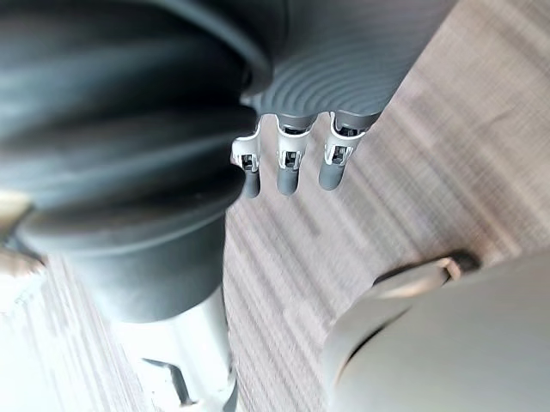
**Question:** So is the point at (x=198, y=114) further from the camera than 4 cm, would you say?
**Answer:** yes

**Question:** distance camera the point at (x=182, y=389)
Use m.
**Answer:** 0.067 m

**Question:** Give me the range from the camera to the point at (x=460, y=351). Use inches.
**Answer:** 4.4 in

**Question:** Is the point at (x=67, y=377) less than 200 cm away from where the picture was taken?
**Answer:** yes

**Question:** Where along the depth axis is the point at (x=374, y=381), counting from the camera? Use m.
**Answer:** 0.134 m

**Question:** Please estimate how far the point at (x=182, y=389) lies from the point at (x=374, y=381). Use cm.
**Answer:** 11.0 cm

